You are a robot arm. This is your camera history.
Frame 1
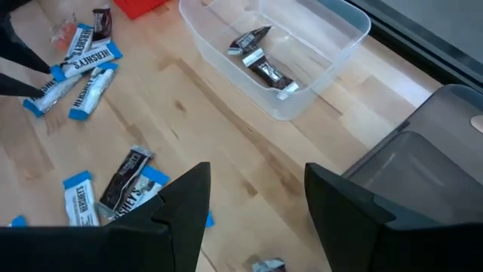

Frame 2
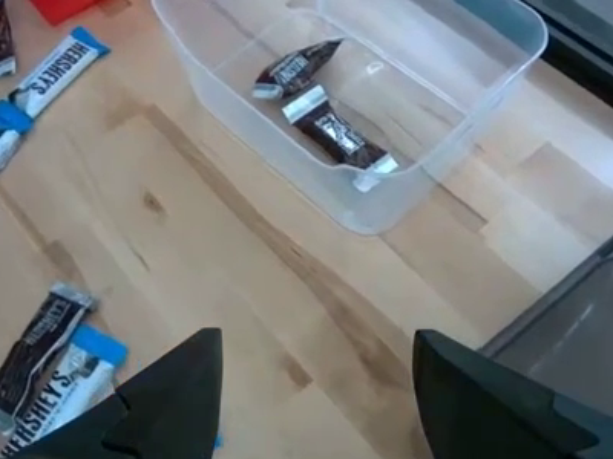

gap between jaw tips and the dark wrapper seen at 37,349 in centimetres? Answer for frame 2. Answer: 22.7 centimeters
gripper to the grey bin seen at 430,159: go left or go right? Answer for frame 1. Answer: right
